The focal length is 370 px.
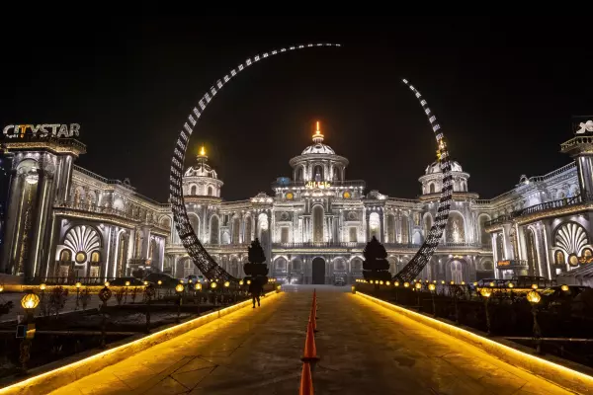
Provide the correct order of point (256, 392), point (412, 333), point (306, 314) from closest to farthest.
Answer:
point (256, 392) < point (412, 333) < point (306, 314)

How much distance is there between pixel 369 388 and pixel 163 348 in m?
5.94

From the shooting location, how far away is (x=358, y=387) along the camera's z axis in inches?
256

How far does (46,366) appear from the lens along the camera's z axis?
652cm

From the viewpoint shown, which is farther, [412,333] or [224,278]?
[224,278]

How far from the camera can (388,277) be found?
35719 mm

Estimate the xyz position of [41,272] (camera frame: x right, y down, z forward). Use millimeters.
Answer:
(-29174, 8521, 42281)

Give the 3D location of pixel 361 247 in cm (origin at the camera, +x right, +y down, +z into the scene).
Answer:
(1150, 886, 6575)

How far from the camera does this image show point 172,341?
1092 cm

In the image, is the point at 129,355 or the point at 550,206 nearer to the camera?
the point at 129,355

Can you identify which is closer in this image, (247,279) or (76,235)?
(247,279)

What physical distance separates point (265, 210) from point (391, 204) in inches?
986

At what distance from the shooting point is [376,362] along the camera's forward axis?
27.2 ft

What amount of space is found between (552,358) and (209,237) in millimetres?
71440

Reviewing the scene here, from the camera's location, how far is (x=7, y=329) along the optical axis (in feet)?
44.6

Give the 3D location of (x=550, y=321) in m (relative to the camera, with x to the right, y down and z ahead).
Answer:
(11.34, 5.53, 16.50)

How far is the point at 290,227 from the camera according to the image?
7156cm

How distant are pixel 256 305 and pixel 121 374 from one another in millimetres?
16451

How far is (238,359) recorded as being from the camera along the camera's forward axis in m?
8.60

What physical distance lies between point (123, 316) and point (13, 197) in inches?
1379

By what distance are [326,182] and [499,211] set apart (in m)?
33.5

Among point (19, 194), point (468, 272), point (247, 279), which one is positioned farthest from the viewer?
point (468, 272)

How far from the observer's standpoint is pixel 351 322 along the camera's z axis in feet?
49.8
